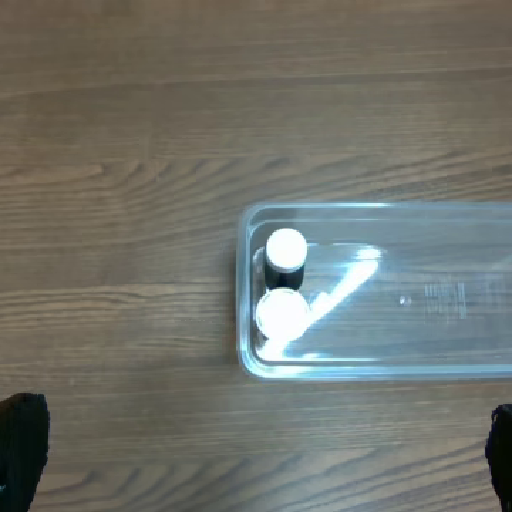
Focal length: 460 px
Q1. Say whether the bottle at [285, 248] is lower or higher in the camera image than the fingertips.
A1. higher

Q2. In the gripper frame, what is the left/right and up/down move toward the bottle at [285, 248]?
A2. right 1.3 centimeters, down 6.6 centimeters

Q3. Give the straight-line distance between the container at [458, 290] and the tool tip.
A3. 40.0 centimeters

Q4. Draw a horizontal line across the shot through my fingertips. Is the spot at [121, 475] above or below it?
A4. below

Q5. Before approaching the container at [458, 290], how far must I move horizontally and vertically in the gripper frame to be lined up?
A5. right 18.6 centimeters, down 15.4 centimeters

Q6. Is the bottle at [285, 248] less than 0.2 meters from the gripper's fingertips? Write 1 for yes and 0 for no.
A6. 0

